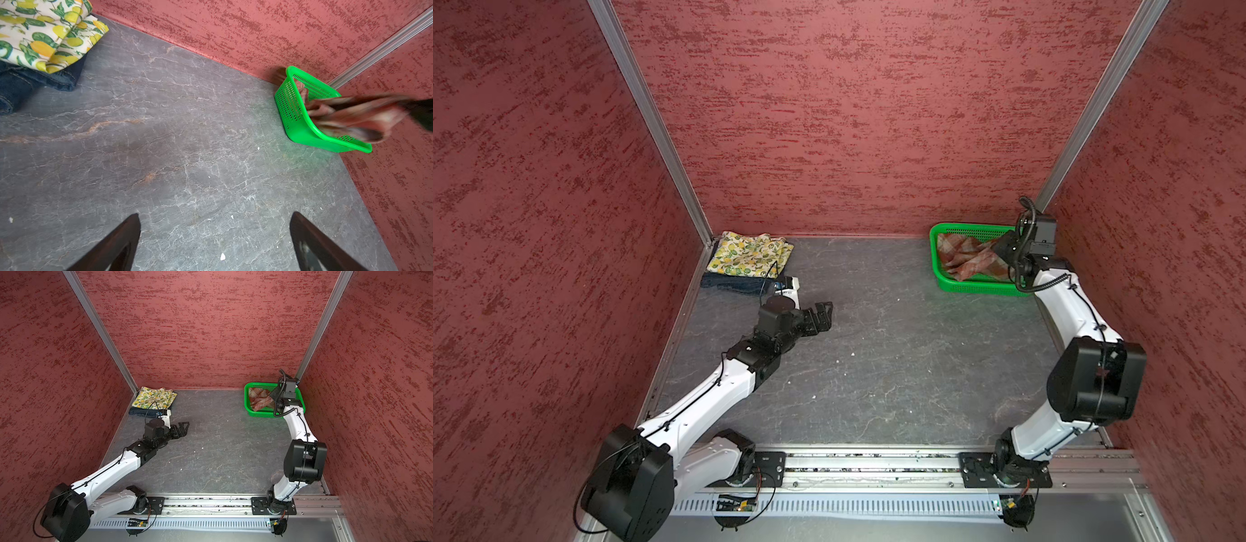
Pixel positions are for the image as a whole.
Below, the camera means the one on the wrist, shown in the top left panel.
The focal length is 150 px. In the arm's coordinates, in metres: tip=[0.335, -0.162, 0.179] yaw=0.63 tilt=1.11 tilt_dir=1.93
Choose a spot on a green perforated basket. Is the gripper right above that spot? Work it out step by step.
Green perforated basket: at (293, 118)
Going straight down, the gripper lands at: (158, 234)
Error right in the image ≈ 0.334 m
Error up in the image ≈ 0.278 m
Image right, in the arm's axes = (cos(yaw), sin(yaw)) = (cos(0.63), sin(0.63)) = (0.808, 0.589)
Image up, in the arm's axes = (-sin(yaw), cos(yaw)) = (-0.589, 0.808)
Move = error right · image right + error up · image up = 0.334 · (0.808, 0.589) + 0.278 · (-0.589, 0.808) = (0.106, 0.421) m
New position = tip + move = (0.335, -0.162) + (0.106, 0.421) = (0.441, 0.259) m
Distance to move = √(0.106² + 0.421²) = 0.434 m
Lined up (within 0.02 m)? 0.434 ≥ 0.02, so no
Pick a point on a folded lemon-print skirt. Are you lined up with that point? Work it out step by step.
Folded lemon-print skirt: at (39, 35)
Going straight down, the gripper lands at: (158, 234)
Error right in the image ≈ -0.195 m
Error up in the image ≈ 0.196 m
Image right, in the arm's axes = (cos(yaw), sin(yaw)) = (cos(0.63), sin(0.63)) = (0.808, 0.589)
Image up, in the arm's axes = (-sin(yaw), cos(yaw)) = (-0.589, 0.808)
Move = error right · image right + error up · image up = -0.195 · (0.808, 0.589) + 0.196 · (-0.589, 0.808) = (-0.273, 0.044) m
New position = tip + move = (0.335, -0.162) + (-0.273, 0.044) = (0.062, -0.118) m
Distance to move = √((-0.273)² + 0.044²) = 0.277 m
Lined up (within 0.02 m)? 0.277 ≥ 0.02, so no
